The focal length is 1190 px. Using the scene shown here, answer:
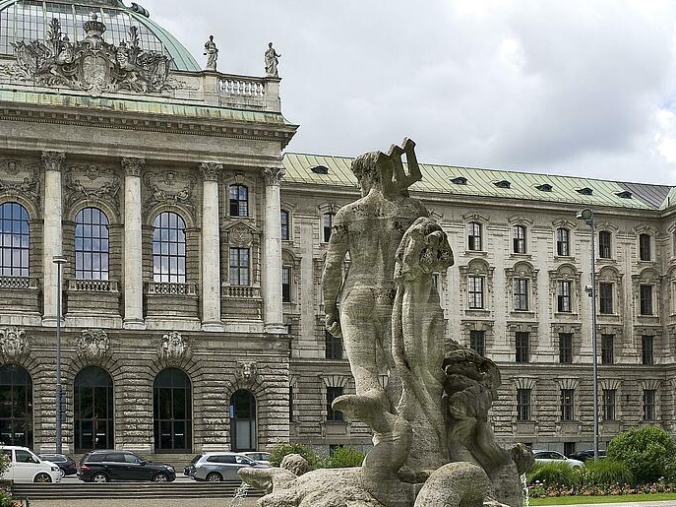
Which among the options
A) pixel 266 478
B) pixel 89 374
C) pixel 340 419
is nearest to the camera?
pixel 266 478

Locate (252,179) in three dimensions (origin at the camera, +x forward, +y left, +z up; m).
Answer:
(66.32, 4.77, 4.11)

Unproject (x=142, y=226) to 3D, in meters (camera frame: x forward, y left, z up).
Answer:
(63.94, 10.53, 1.43)

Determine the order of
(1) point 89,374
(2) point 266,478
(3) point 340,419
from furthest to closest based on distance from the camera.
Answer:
(3) point 340,419 > (1) point 89,374 > (2) point 266,478

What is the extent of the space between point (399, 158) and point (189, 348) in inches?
1868

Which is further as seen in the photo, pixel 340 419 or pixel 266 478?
pixel 340 419

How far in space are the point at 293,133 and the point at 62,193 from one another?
1316 centimetres

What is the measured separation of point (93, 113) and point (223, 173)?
776 centimetres

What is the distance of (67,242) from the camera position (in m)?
62.6

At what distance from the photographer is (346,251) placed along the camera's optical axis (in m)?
16.4

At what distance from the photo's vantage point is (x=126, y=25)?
227 ft

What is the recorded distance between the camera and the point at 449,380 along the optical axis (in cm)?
1585

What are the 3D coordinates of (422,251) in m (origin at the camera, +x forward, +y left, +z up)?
(15.45, -1.09, 0.03)

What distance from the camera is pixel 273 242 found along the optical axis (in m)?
66.1

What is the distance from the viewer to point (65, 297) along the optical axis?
2440 inches

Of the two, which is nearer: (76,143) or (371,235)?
(371,235)

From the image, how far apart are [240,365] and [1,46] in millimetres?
22082

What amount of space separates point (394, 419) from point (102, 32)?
5317cm

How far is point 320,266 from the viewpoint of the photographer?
78.4 metres

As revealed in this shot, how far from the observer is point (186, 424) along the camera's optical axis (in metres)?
63.1

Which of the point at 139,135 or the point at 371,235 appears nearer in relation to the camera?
the point at 371,235

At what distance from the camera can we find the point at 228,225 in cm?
6546

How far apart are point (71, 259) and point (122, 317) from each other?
4.08 metres
